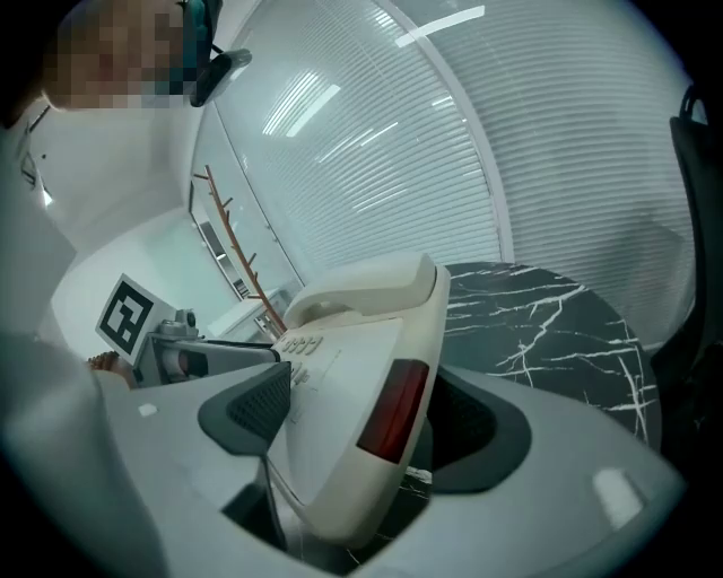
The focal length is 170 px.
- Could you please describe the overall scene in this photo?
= A gripper with dark pads is holding a cream-coloured desk telephone in what looks like an office. Behind it are a round, dark table with white veining, a glass partition with blinds and a wooden coat rack. A person with a blurred face is partly visible at the top left.
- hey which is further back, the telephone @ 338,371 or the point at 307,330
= point at 307,330
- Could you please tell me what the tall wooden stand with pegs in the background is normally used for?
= It is normally used for hanging up coats, hats and bags.
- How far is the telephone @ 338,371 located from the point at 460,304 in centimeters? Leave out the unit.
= 37.5
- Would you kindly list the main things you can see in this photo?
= I can see a telephone, a gripper, a marble-patterned table, a coat rack, a black-and-white square marker, glass panels with blinds, part of a dark chair and part of a person.
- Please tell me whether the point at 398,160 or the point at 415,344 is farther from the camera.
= point at 398,160
